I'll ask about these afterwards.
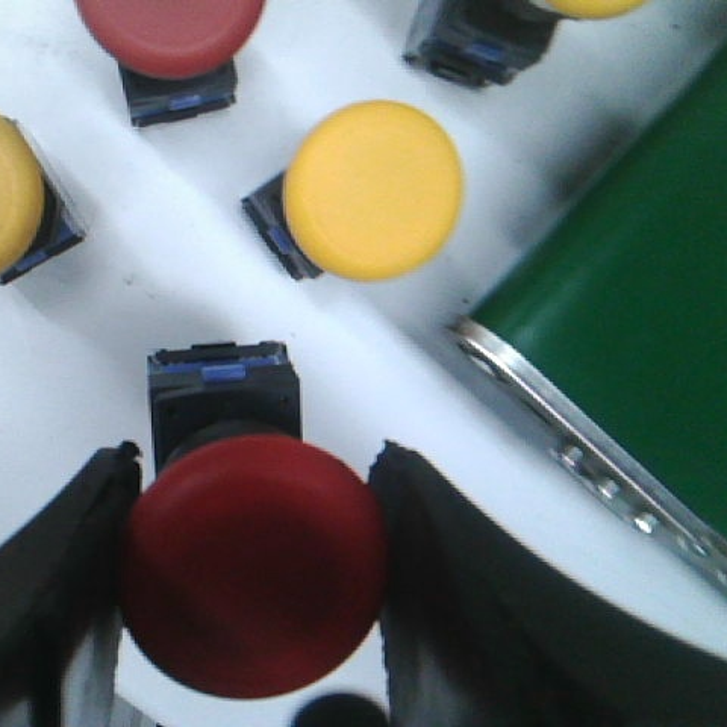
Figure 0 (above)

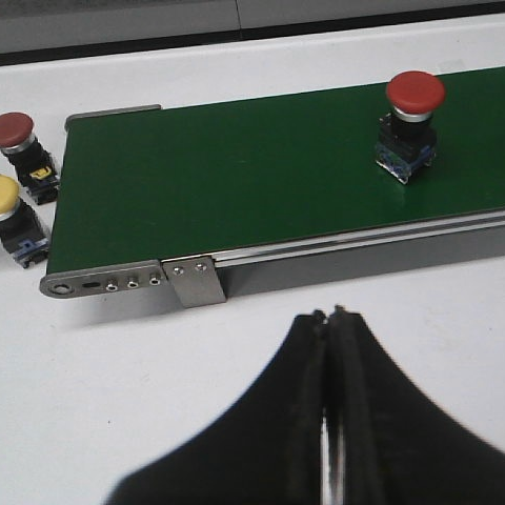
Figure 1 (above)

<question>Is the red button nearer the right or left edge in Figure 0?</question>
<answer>left</answer>
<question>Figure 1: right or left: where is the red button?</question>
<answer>right</answer>
